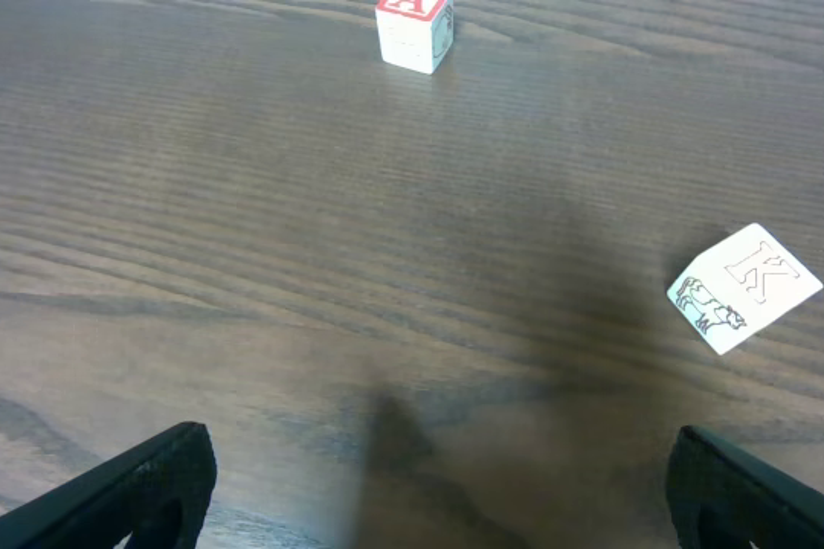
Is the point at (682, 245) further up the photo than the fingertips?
Yes.
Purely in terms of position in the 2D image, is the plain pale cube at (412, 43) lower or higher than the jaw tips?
In the 2D image, the plain pale cube at (412, 43) appears higher than the jaw tips.
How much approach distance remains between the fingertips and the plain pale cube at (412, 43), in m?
Around 0.202 meters to go.
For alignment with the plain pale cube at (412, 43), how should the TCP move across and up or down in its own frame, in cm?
Shift 1.1 centimeters to the left and 6.8 centimeters up.
